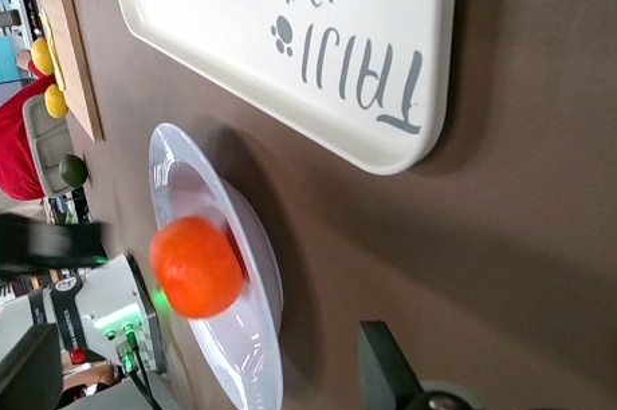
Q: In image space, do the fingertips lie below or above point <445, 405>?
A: Above.
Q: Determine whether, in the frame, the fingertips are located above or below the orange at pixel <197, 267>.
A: Below.
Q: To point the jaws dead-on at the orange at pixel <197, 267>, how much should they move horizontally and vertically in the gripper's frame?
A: 19 mm left, 46 mm down.
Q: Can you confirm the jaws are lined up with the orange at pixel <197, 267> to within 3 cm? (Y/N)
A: N
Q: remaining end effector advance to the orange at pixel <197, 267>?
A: About 181 mm.
